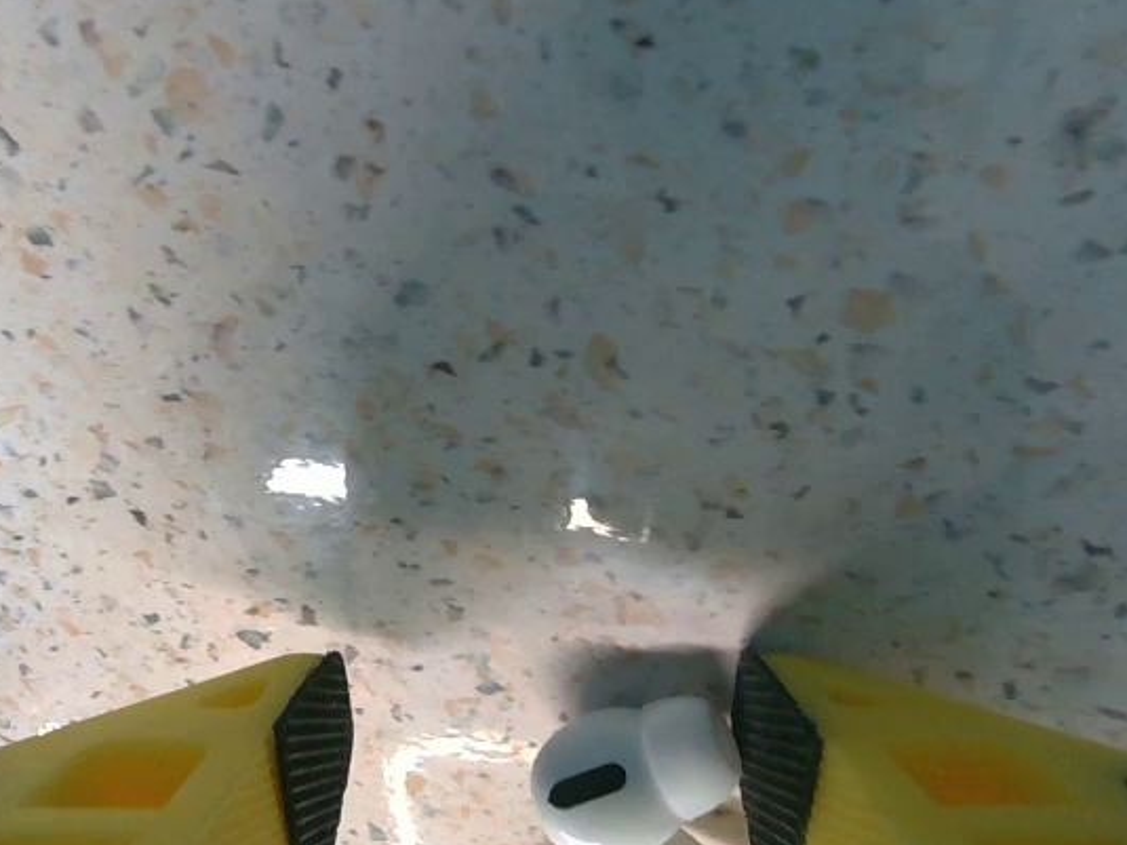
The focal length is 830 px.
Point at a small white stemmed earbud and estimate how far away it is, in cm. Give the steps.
Position in the image: (624, 774)
Opposite edges: (533, 796), (733, 789)
Size in pixels = √((733 - 533)² + (796 - 789)²) = 200 px
True size ≈ 2.1 cm
Depth = focal length · true size / size in pixels = 830 · 2.1 / 200 = 8.7 cm
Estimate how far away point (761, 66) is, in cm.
6.6
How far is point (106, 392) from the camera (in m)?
0.095
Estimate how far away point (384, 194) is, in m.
0.078
